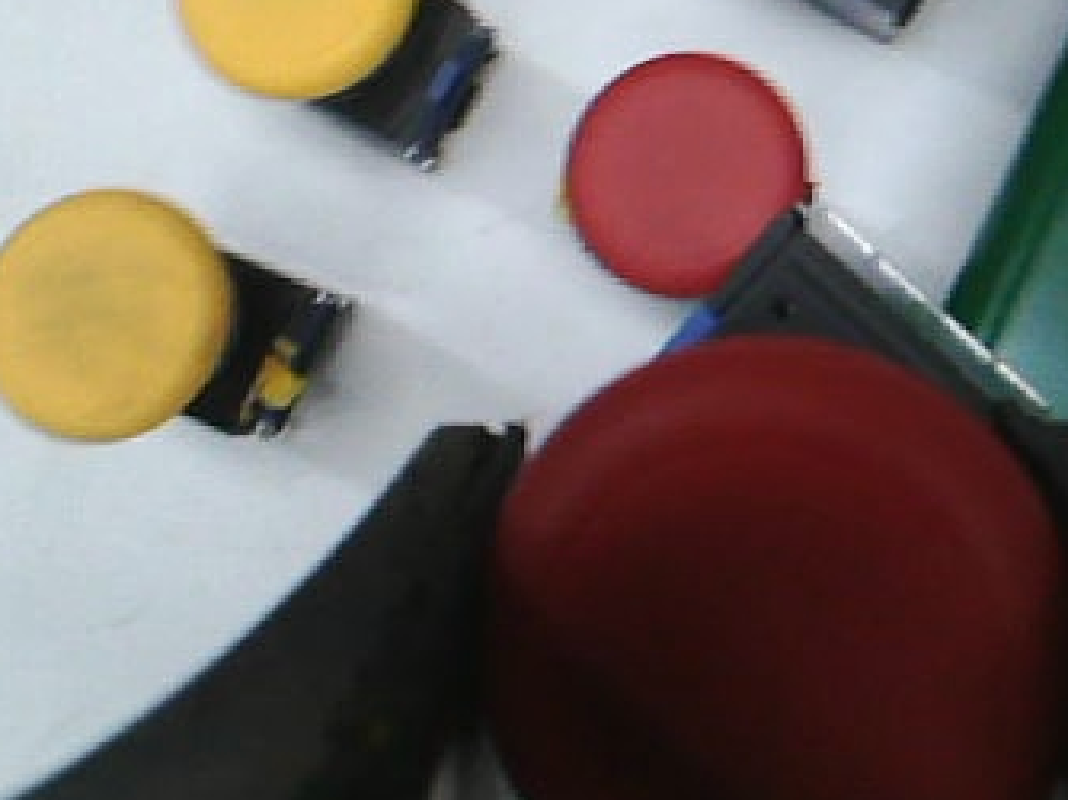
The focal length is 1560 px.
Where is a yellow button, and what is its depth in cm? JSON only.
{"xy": [107, 289], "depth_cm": 24.0}
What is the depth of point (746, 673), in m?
0.098
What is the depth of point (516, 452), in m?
0.122
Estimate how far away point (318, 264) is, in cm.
31.5
